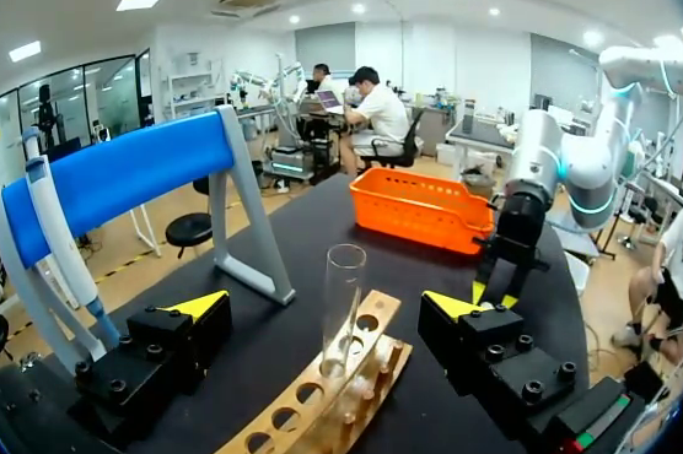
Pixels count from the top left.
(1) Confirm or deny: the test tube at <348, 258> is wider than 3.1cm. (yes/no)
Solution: No
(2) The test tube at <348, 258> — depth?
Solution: 140mm
